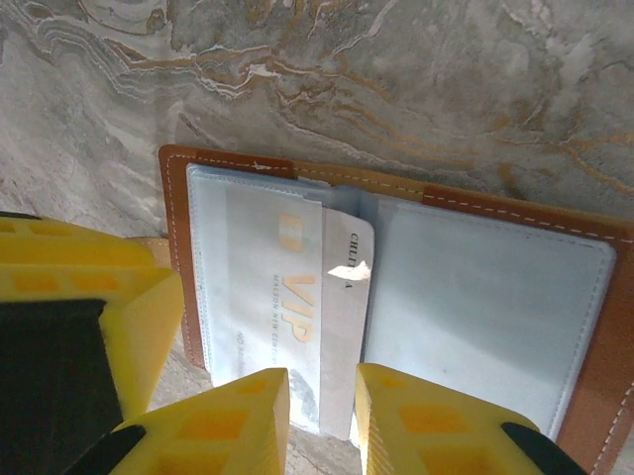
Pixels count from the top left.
Q1. Wider than 3 cm? I mean the white credit card at pixel (349, 235).
A1. Nope.

